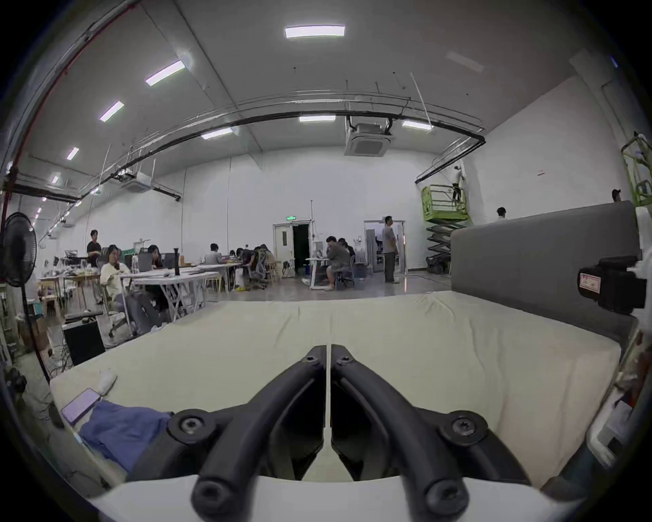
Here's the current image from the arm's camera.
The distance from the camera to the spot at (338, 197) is 723.3 centimeters.
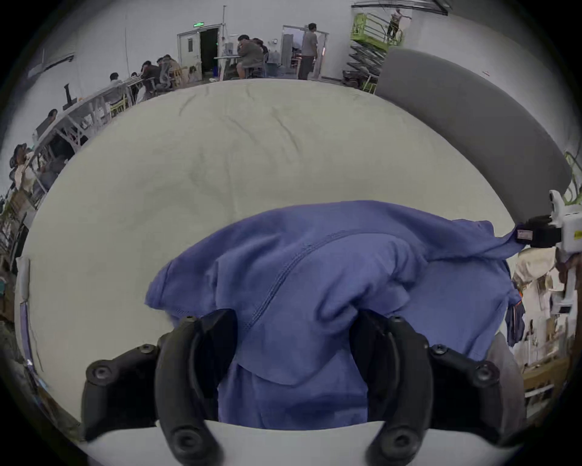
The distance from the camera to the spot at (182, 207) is 17.6 centimeters.
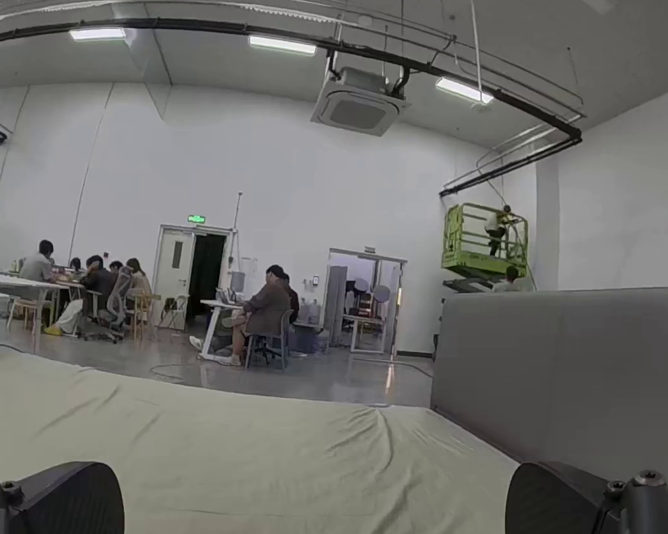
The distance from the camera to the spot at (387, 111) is 423.0 centimeters.
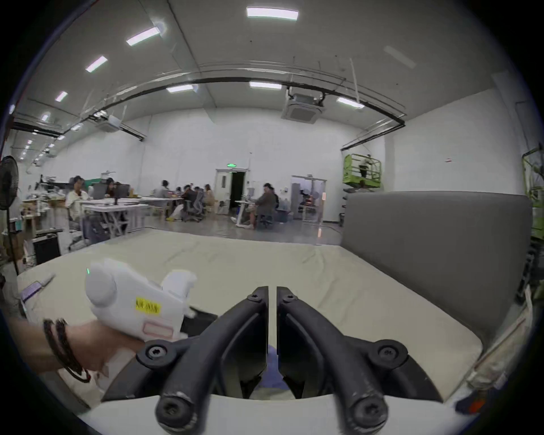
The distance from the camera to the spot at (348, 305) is 53.0 centimeters.
